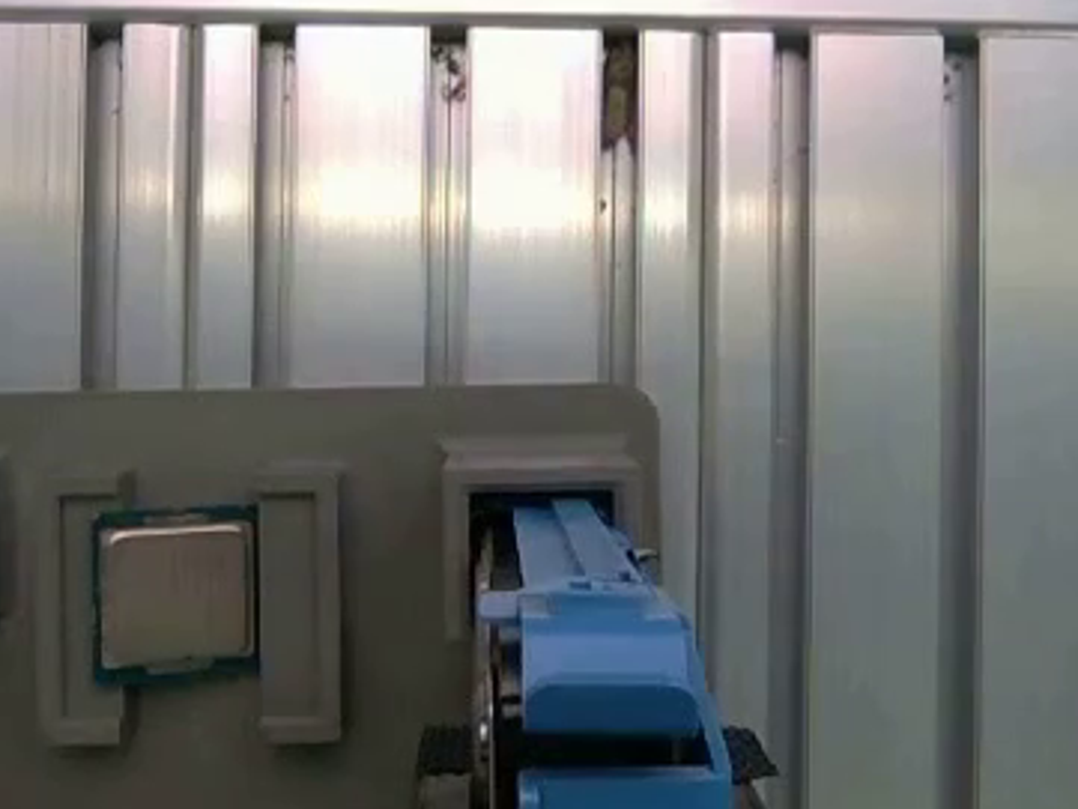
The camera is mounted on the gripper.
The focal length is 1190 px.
Grasp planning: width of the small square chip?

I'd estimate 0.033 m.

What is the distance between the small square chip @ (177,589) and the table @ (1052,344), measured point to point?

roughly 0.207 m

what depth is the small square chip at

Estimated at 0.254 m.

